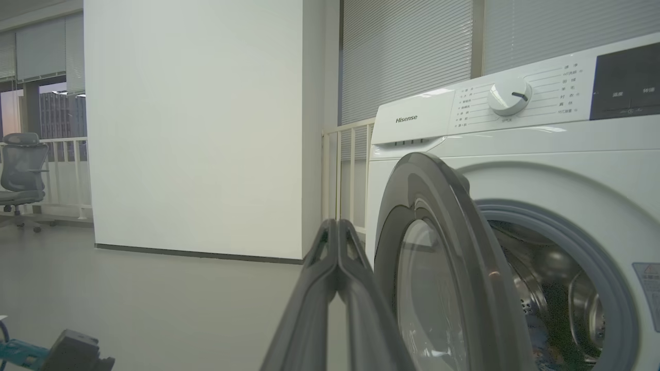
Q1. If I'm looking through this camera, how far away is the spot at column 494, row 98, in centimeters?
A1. 35.5 cm

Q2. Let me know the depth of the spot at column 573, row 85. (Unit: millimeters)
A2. 290 mm

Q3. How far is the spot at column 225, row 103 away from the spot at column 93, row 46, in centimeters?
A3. 113.8 cm

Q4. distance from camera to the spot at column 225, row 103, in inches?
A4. 64.5 in

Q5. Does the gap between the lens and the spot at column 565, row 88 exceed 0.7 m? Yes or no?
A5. no

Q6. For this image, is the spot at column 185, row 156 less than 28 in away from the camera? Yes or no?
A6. no

